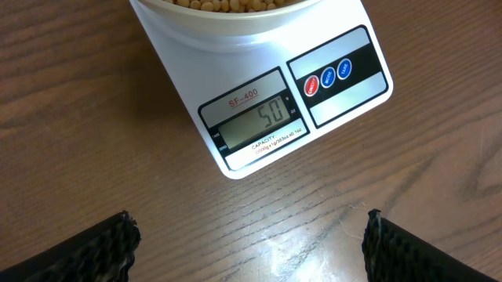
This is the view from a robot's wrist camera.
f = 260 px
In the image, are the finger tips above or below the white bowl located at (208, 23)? The finger tips appear below the white bowl located at (208, 23) in the image.
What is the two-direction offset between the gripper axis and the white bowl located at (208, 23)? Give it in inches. Correction is 0.7 inches left and 2.8 inches up.
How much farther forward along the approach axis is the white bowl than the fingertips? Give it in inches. 1.7 inches more.
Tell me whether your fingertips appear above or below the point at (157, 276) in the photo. The fingertips appear above the point at (157, 276) in the photo.
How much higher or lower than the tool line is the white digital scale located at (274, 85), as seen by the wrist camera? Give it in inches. Jog 1.1 inches up.
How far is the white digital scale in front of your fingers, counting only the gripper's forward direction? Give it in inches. 4.5 inches along the approach axis.
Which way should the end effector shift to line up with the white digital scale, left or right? I'd say right.
